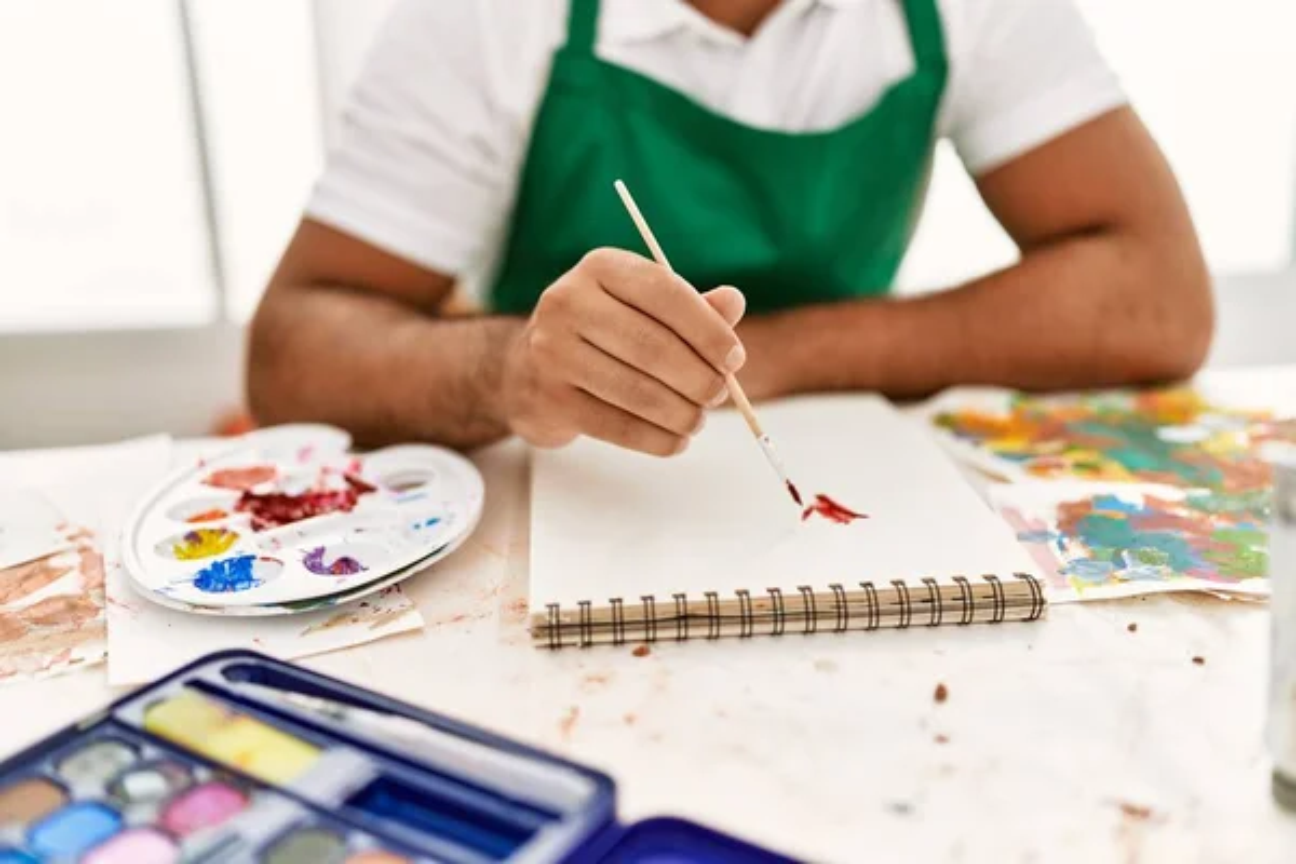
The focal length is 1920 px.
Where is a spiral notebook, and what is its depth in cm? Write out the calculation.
Position in the image: (763, 543)
Edge pixels: (534, 543), (1009, 530)
Apparent span = √((1009 − 534)² + (543 − 530)²) = 475 px
Real span ≈ 20.6 cm
Distance from the camera = focal length × real span / apparent span = 1920 × 20.6 / 475 = 83.3 cm
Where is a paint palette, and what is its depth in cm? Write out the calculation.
Position in the image: (299, 521)
Edge pixels: (122, 556), (480, 491)
Apparent span = √((480 − 122)² + (556 − 491)²) = 364 px
Real span ≈ 16.4 cm
Distance from the camera = focal length × real span / apparent span = 1920 × 16.4 / 364 = 86.5 cm
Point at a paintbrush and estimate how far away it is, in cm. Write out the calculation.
Position in the image: (729, 379)
Edge pixels: (616, 184), (802, 504)
Apparent span = √((802 − 616)² + (504 − 184)²) = 370 px
Real span ≈ 16.2 cm
Distance from the camera = focal length × real span / apparent span = 1920 × 16.2 / 370 = 84.1 cm
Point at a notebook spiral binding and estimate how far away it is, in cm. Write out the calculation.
Position in the image: (795, 612)
Edge pixels: (532, 629), (1042, 595)
Apparent span = √((1042 − 532)² + (629 − 595)²) = 511 px
Real span ≈ 20.8 cm
Distance from the camera = focal length × real span / apparent span = 1920 × 20.8 / 511 = 78.2 cm
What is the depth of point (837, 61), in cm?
114.3
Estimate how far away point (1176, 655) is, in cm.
76.3
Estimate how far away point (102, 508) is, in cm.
92.1
